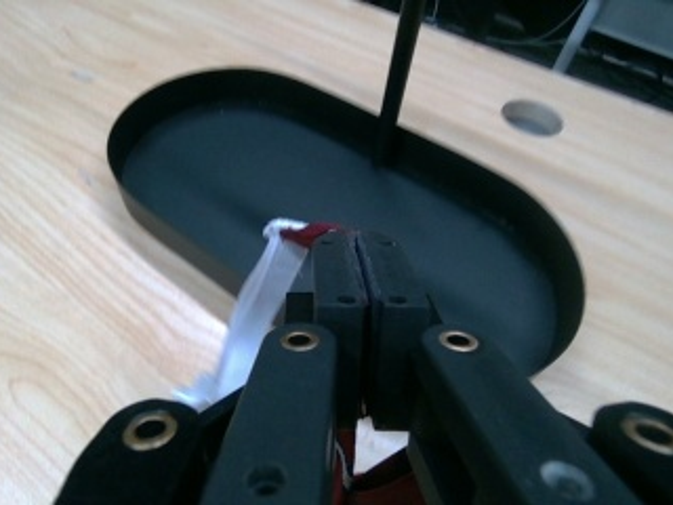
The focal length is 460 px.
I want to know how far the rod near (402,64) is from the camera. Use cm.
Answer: That's 26.7 centimeters.
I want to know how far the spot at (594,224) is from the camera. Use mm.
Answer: About 307 millimeters from the camera.
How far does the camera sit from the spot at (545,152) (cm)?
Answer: I'd estimate 35.0 centimeters.
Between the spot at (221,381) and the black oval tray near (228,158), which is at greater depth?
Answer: The black oval tray near (228,158) is more distant.
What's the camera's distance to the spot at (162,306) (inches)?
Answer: Roughly 9.4 inches from the viewpoint.
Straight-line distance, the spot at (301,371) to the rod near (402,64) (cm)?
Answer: Approximately 24.2 centimeters.
